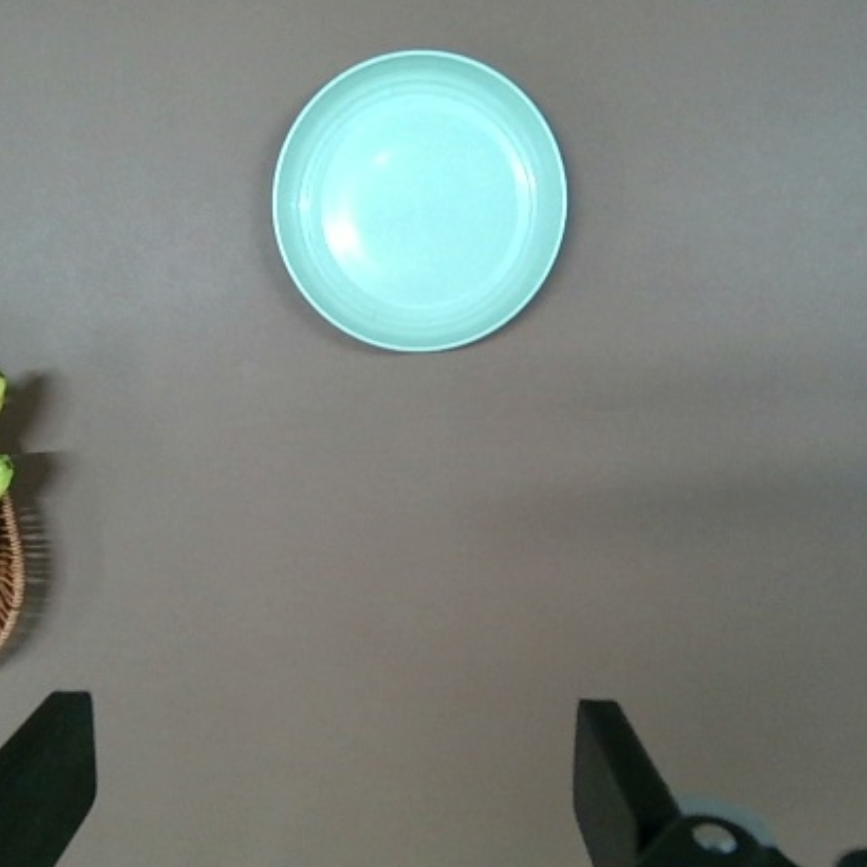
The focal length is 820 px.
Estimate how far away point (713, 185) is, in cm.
57.3
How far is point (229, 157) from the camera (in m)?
0.57
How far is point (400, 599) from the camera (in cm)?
62.2
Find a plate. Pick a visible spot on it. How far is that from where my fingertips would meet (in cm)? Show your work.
Where the fingertips would meet: at (335, 746), depth ≈ 16.4 cm
Plate: at (419, 185), depth ≈ 57.2 cm
Ahead = object depth - fingertip depth = 57.2 - 16.4 = 40.8 cm
Right of the fingertips ≈ 3.3 cm
Down from the fingertips ≈ -23.8 cm
Straight-line distance = √(ahead² + right² + down²) = √(40.8² + 3.3² + (-23.8)²) = 47.3 cm
